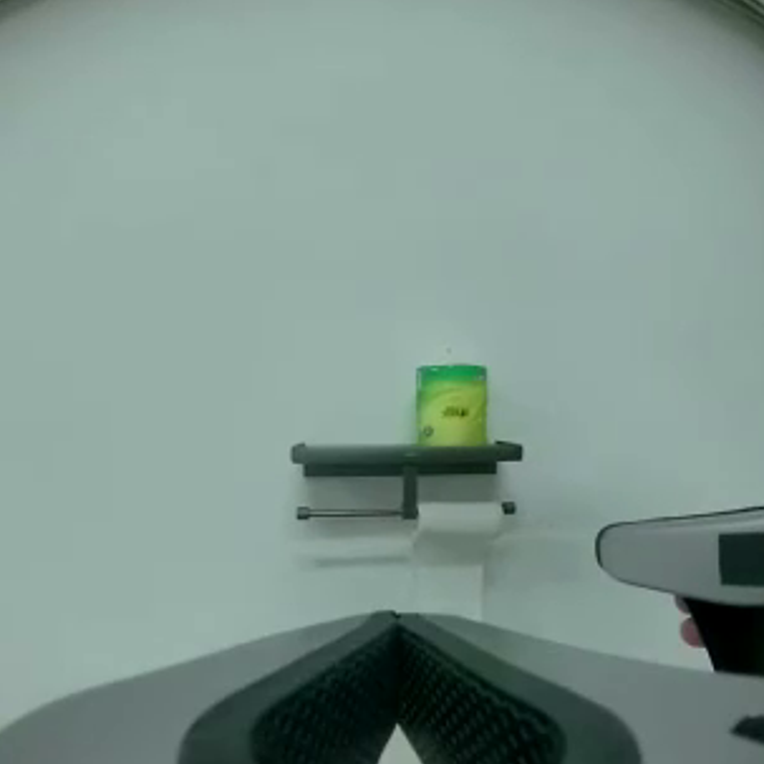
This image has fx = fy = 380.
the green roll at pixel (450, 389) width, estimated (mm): 82
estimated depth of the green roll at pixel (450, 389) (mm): 464
